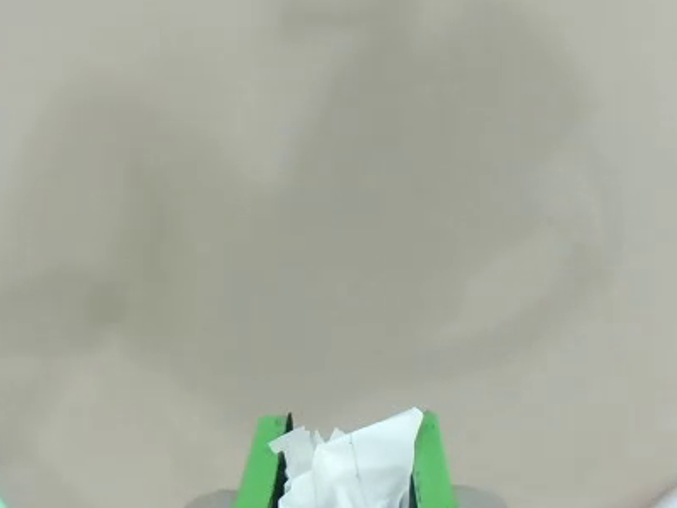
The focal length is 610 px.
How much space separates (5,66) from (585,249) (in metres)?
0.30

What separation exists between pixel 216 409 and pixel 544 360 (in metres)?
0.18

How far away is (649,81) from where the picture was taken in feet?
0.85

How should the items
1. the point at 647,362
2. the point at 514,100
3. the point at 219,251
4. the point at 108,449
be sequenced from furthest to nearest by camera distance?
the point at 108,449 > the point at 647,362 > the point at 219,251 > the point at 514,100

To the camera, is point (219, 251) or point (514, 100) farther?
point (219, 251)

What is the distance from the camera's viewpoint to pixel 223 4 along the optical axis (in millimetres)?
253

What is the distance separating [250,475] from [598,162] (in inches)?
9.09

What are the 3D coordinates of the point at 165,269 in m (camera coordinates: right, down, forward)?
(-0.086, 0.007, 0.297)

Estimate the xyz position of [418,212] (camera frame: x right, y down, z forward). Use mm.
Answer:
(37, -20, 286)

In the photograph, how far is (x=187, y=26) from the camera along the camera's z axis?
10.08 inches

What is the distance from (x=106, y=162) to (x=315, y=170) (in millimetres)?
101

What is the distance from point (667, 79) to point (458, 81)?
105 mm

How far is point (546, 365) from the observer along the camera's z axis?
0.32 meters

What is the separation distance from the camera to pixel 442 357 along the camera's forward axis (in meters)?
0.31

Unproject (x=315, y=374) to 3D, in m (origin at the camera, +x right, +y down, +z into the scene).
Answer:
(-0.012, 0.063, 0.317)

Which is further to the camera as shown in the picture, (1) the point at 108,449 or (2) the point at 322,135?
(1) the point at 108,449

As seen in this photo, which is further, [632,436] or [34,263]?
[632,436]

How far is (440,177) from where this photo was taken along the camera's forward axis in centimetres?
27.9

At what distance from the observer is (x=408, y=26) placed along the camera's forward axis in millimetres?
255

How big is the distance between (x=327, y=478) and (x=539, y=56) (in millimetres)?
215

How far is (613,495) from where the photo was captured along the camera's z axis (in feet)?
1.15

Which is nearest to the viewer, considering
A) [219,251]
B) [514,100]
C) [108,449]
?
[514,100]

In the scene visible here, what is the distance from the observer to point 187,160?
278 mm
